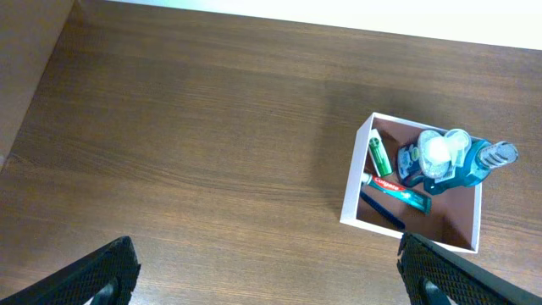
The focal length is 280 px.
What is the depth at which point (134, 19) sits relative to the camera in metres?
0.65

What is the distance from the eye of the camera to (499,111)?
572 mm

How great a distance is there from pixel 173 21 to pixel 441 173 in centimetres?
64.9

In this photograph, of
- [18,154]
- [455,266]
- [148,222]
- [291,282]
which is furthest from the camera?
[18,154]

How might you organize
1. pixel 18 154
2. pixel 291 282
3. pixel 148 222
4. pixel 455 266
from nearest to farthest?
pixel 455 266 < pixel 291 282 < pixel 148 222 < pixel 18 154

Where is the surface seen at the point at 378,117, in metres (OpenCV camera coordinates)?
(0.184, -0.063, 0.482)

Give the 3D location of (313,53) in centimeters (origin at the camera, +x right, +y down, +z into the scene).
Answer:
(9.1, -22.4, 61.9)

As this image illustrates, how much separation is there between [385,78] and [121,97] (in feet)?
1.89

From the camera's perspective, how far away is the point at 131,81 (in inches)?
23.77

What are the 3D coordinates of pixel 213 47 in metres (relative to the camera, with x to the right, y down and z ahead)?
(-0.137, -0.243, 0.627)

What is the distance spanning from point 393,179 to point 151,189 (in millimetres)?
472

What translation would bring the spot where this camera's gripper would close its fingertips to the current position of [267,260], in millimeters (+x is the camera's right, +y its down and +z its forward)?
(-11, 160, 399)

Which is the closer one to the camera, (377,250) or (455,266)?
(455,266)

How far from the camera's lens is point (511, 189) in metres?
0.52

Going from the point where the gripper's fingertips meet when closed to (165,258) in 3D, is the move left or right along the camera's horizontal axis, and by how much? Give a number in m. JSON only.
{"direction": "left", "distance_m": 0.195}

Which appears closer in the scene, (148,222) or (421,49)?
(148,222)

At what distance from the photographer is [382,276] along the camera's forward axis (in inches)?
19.07

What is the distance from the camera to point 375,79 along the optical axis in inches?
23.55

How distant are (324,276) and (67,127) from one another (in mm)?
599

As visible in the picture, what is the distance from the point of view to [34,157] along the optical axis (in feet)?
1.82

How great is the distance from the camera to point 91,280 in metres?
0.07

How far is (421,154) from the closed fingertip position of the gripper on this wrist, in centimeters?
42.1

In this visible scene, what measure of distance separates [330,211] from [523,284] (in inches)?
13.89

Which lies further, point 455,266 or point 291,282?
point 291,282

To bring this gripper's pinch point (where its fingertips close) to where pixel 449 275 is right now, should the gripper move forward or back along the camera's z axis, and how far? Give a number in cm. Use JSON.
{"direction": "back", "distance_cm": 2.5}

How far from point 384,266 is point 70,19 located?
0.88m

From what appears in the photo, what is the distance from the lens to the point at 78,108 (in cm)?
58.6
